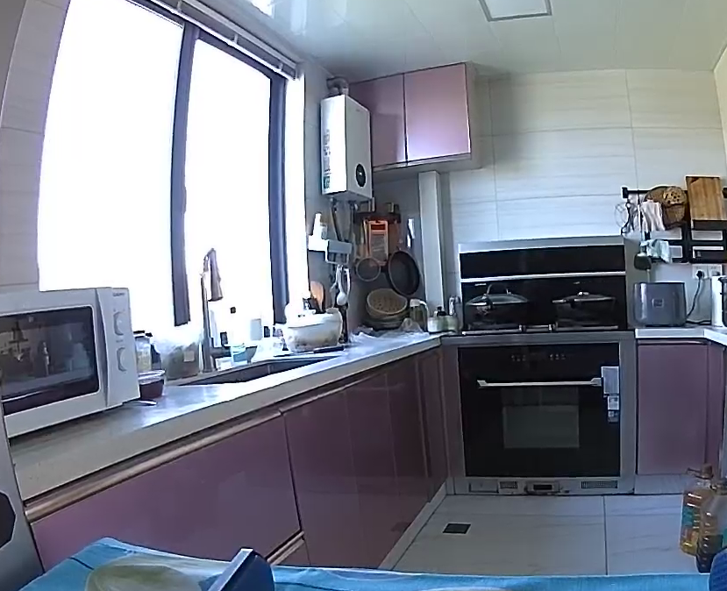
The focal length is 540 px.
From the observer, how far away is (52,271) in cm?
140.4

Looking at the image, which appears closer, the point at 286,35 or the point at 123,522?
the point at 123,522

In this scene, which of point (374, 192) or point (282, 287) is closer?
point (282, 287)

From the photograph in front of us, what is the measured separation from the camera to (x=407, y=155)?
288.6 cm

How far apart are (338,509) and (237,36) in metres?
1.943

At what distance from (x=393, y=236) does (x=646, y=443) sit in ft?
5.744

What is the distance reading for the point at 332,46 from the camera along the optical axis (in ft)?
8.445

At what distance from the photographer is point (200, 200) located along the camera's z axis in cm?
211.2

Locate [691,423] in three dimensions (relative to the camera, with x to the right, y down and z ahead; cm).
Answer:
(145.4, 53.8, 203.4)

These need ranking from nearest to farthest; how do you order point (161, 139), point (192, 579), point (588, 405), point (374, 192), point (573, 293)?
1. point (192, 579)
2. point (161, 139)
3. point (588, 405)
4. point (573, 293)
5. point (374, 192)

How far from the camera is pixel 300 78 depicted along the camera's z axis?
2.596 meters

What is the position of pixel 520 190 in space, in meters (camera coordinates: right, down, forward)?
(0.850, -0.608, 2.911)

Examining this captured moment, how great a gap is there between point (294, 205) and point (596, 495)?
1995mm

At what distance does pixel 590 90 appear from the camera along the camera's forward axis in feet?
9.059

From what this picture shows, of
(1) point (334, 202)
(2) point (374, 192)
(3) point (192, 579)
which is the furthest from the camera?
(2) point (374, 192)

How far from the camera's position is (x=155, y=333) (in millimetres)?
1674

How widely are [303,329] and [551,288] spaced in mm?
1228

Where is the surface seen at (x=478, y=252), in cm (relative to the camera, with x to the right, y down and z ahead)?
(61.3, -24.2, 288.4)

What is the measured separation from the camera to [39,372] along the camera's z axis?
860 millimetres

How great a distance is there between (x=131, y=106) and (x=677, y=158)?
8.691 ft

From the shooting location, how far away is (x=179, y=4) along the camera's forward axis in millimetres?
1798

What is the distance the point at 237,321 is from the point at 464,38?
1.751 metres

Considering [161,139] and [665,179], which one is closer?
[161,139]
